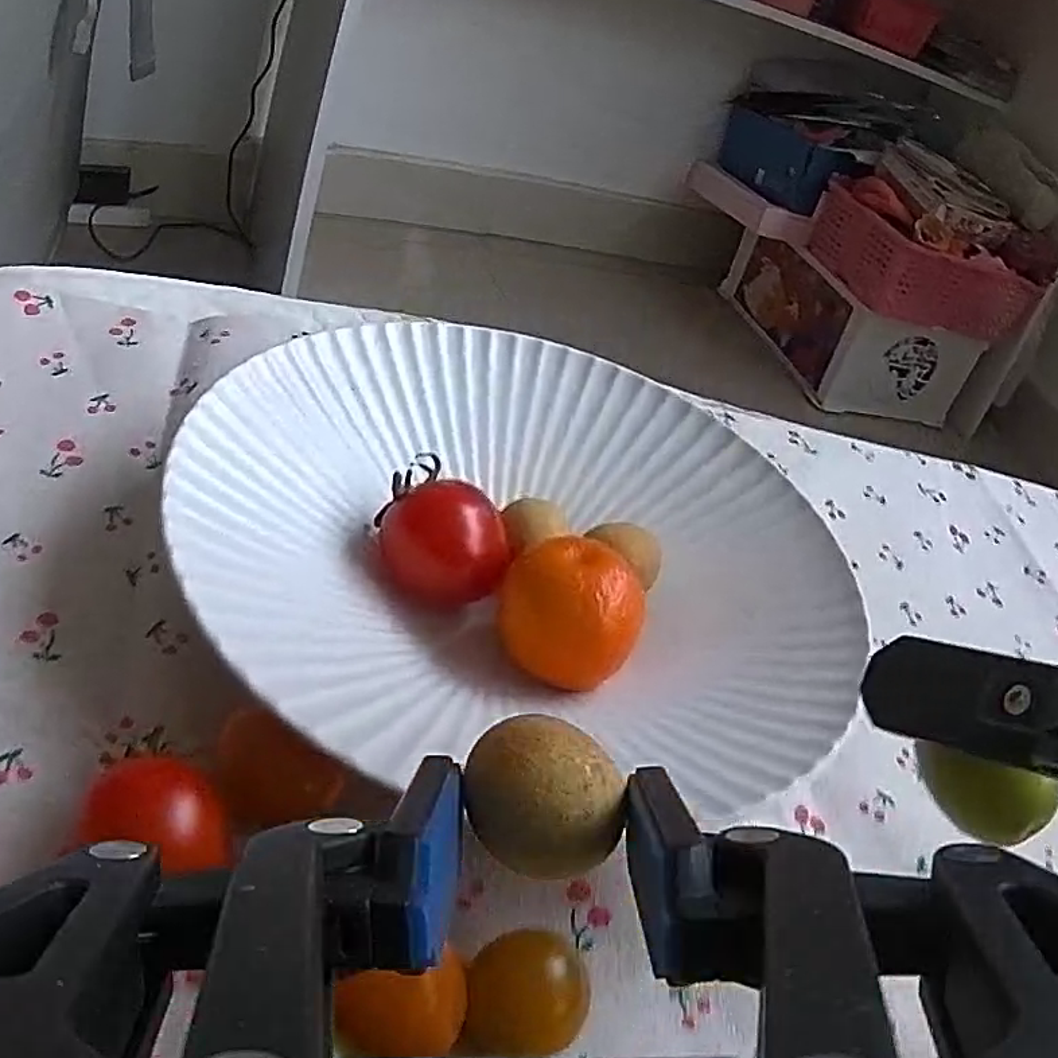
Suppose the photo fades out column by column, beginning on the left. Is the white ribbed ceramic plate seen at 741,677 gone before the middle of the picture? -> no
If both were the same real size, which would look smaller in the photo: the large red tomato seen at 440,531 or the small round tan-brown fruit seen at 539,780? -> the large red tomato
